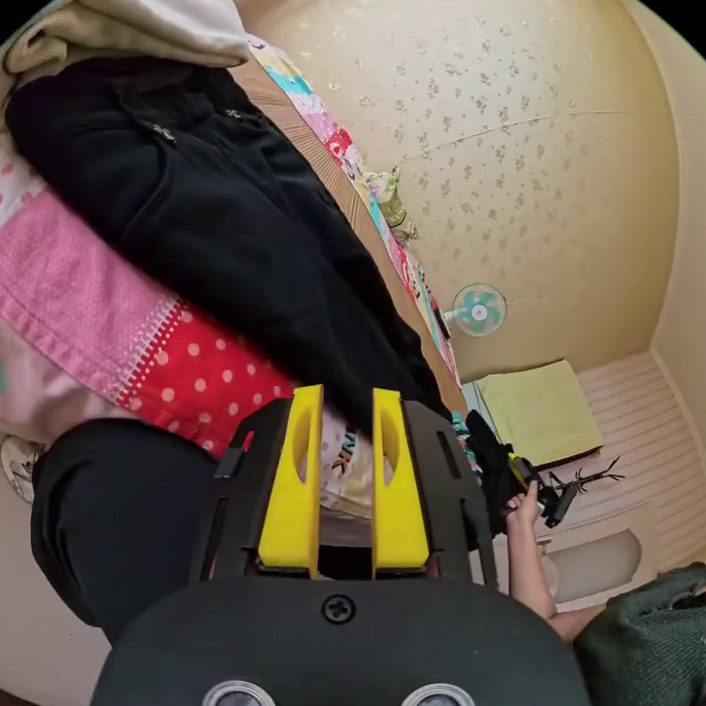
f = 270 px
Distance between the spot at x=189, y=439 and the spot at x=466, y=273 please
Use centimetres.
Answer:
about 223 cm
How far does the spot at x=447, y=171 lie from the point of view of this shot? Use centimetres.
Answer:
about 153 cm
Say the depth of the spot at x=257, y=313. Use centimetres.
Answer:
about 19 cm
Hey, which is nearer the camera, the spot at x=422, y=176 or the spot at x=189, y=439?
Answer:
the spot at x=189, y=439
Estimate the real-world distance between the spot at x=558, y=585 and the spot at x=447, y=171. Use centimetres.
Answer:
about 336 cm
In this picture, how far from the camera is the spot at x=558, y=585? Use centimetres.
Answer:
about 137 cm
